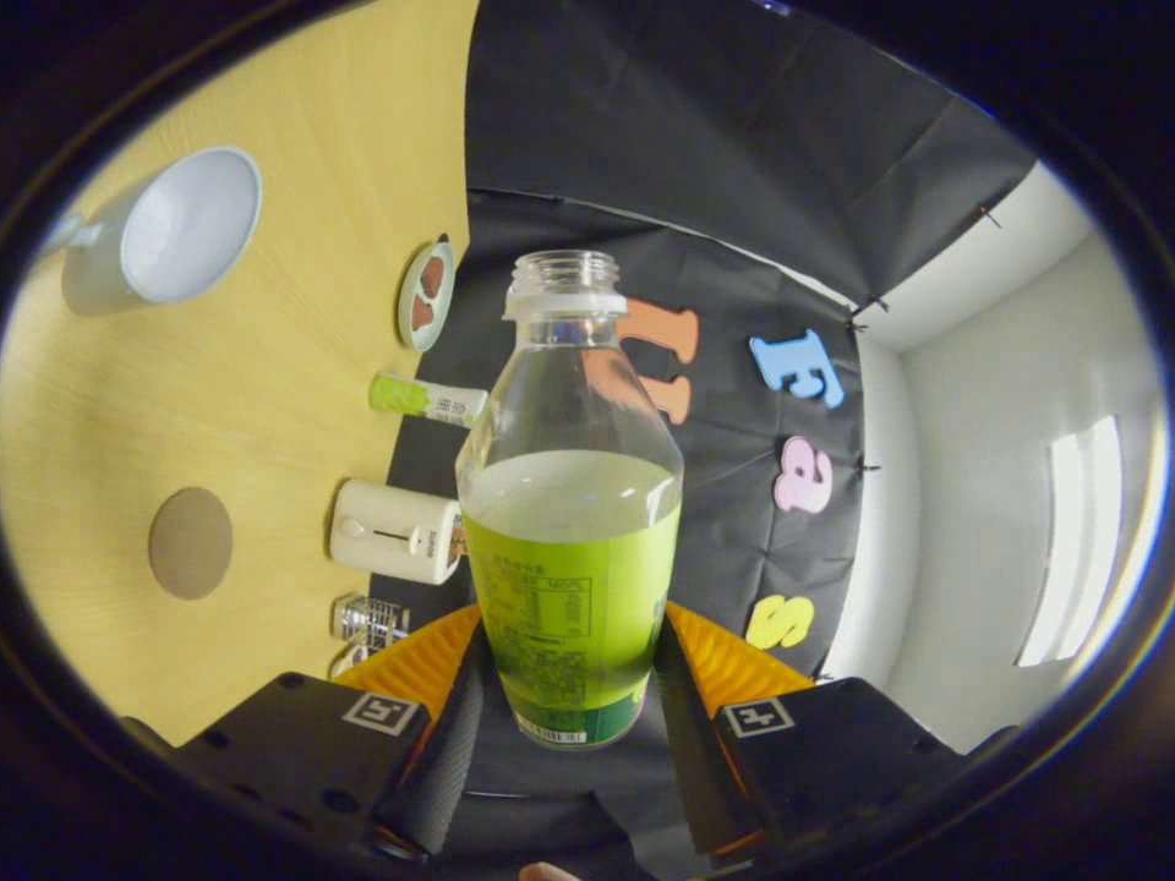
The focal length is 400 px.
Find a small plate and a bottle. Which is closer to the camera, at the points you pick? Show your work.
Small plate: at (430, 279), depth: about 66.0 cm
Bottle: at (572, 460), depth: about 9.1 cm
Comparison: 9.1 < 66.0
Closer to the camera: bottle
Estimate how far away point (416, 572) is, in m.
0.49
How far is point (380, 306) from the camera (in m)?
0.56
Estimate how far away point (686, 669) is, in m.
0.10
